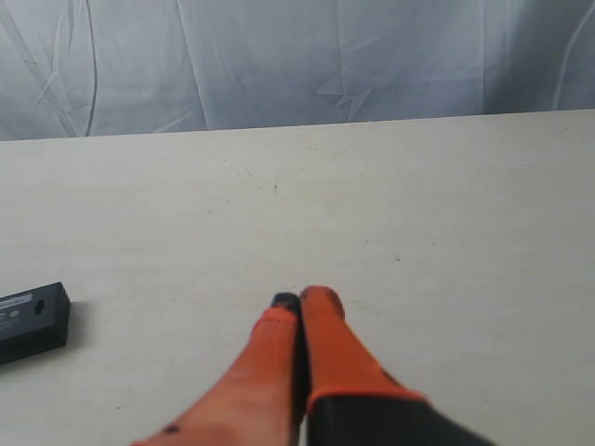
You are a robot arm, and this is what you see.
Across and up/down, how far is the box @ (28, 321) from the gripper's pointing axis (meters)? It's 0.201 metres left and 0.130 metres down in the gripper's frame.
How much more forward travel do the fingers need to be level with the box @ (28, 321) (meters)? Something like 0.197 metres.
